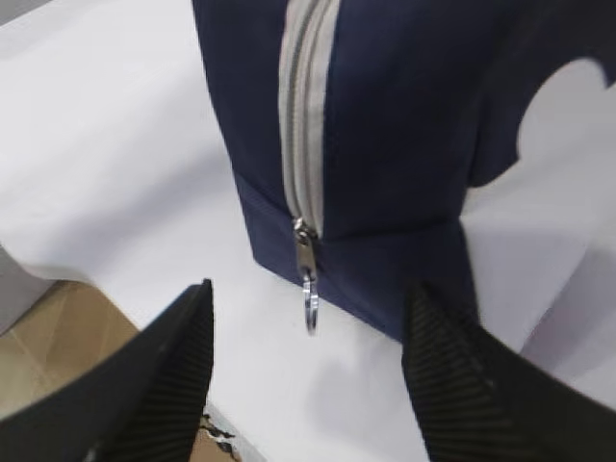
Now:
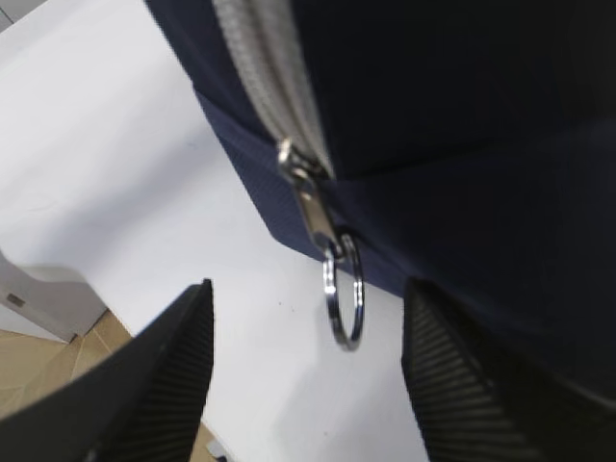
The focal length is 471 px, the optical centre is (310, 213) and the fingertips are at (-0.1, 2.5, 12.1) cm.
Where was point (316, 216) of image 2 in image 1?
[305, 256]
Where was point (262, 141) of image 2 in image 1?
[281, 213]
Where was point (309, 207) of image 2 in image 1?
[302, 251]
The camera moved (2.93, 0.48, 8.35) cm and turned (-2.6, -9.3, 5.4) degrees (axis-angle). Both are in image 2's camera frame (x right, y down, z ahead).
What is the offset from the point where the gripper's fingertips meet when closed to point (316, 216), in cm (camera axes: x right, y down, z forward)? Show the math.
Same point in image 1: (305, 256)
Lens distortion: small
Without the rotation = (305, 256) rotated by (2.6, 9.3, -5.4) degrees = (385, 232)
Shift in x = 385 − 316 = 69 px
Pixels from centre = 385 − 310 = 75 px
Depth = (focal length × move right − pixels from centre × move ahead) ÷ shift = (471 × 2.93 − 75 × 8.35) ÷ 69 = (1380.03 − 626.25) ÷ 69 = 753.78 ÷ 69 = 10.9 cm
Right of the camera = (x − centre x) × depth ÷ focal length = (316 − 310) × 10.9 ÷ 471 = 0.1 cm
Down from the camera = (y − centre y) × depth ÷ focal length = (216 − 213) × 10.9 ÷ 471 = 0.1 cm
Offset = (right, down, depth) − fingertips = (0.1, 0.1, 10.9) − (-0.1, 2.5, 12.1) = (0.2, -2.4, -1.2) cm
If I closed now, would that point be between the fingertips? no
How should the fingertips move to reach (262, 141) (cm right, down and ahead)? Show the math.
Same point in image 1: (281, 213)
Lens distortion: small
Without the rotation = (281, 213) rotated by (2.6, 9.3, -5.4) degrees = (357, 191)
Shift in x = 357 − 262 = 95 px
Pixels from centre = 357 − 310 = 47 px
Depth = (focal length × move right − pixels from centre × move ahead) ÷ shift = (471 × 2.93 − 47 × 8.35) ÷ 95 = (1380.03 − 392.45) ÷ 95 = 987.58 ÷ 95 = 10.4 cm
Right of the camera = (x − centre x) × depth ÷ focal length = (262 − 310) × 10.4 ÷ 471 = -1.1 cm
Down from the camera = (y − centre y) × depth ÷ focal length = (141 − 213) × 10.4 ÷ 471 = -1.6 cm
Offset = (right, down, depth) − fingertips = (-1.1, -1.6, 10.4) − (-0.1, 2.5, 12.1) = (-1.0, -4.1, -1.7) cm
If I closed now, would that point be between the fingertips? no
